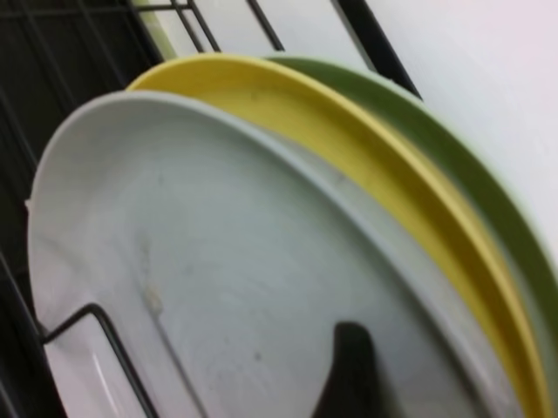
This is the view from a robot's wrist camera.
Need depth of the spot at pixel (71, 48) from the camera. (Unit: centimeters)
I'd say 29.8 centimeters.

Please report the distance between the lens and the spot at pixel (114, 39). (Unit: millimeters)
Roughly 310 millimeters.

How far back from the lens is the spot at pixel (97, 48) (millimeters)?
Roughly 307 millimeters from the viewpoint.

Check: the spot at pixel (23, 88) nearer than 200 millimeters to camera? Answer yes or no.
no

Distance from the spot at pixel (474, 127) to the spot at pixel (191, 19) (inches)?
Straight line: 7.5 inches.

